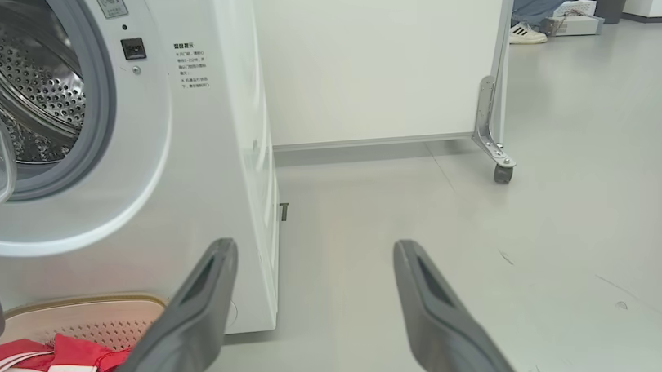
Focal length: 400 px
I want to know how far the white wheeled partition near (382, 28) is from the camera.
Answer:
88.9 centimetres
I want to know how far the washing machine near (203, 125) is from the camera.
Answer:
38.6 centimetres
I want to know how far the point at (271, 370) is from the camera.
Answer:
51.5 centimetres
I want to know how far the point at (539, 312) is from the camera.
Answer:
60.2 centimetres
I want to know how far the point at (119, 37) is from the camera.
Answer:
35.2 centimetres
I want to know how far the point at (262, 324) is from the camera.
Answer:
53.8 centimetres
